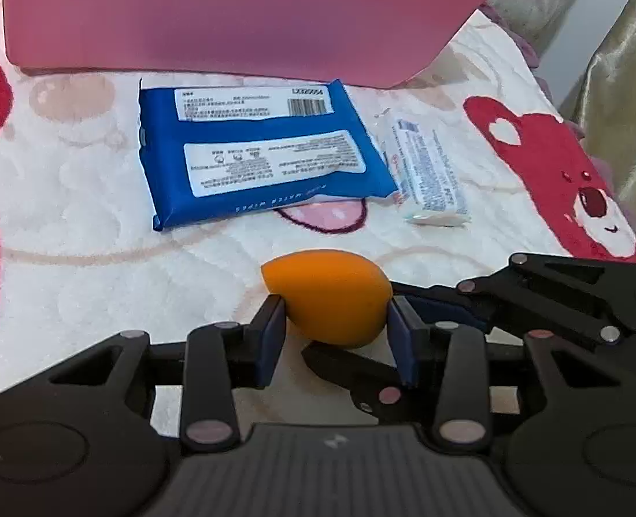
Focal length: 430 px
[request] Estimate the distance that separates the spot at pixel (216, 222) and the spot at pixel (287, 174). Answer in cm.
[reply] About 4.1cm.
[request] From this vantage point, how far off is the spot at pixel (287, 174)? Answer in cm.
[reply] About 20.5cm.
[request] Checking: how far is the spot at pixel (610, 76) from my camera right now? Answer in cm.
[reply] About 56.1cm.
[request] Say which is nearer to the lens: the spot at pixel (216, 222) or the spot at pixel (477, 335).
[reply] The spot at pixel (477, 335).
